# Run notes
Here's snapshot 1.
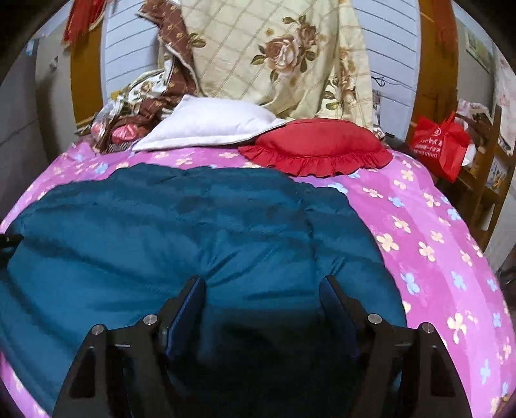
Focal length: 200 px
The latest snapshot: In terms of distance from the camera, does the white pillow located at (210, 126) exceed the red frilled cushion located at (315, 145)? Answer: Yes.
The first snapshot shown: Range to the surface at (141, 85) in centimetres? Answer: About 58.9 cm.
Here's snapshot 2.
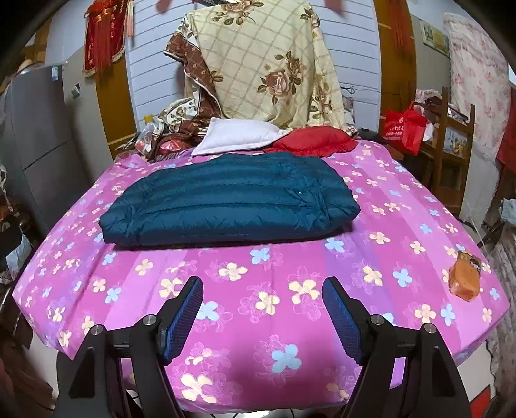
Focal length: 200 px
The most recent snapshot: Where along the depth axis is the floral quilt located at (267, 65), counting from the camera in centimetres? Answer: About 82.7 cm.
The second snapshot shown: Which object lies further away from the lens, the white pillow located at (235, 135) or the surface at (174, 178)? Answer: The white pillow located at (235, 135).
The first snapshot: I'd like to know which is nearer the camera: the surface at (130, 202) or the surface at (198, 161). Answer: The surface at (130, 202).
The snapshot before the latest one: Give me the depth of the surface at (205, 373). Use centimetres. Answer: About 7.2 cm.
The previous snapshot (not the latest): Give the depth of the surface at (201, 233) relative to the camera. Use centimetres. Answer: About 12.7 cm.
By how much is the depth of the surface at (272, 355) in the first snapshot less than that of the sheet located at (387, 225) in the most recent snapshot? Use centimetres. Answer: 29.9 cm.
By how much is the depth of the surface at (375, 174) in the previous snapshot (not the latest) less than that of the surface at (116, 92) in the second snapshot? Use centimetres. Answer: 50.8 cm.
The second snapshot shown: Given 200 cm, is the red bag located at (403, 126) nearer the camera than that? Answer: Yes.
